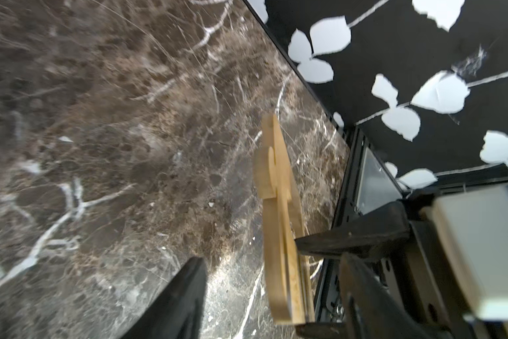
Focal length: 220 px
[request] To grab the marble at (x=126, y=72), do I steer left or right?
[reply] Left, that's it.
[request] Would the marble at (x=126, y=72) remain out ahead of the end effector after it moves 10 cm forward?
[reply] yes
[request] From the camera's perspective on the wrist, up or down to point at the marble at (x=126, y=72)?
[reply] Direction: up.
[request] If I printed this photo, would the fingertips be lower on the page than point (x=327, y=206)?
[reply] Yes.
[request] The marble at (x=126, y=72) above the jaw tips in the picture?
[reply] Yes.
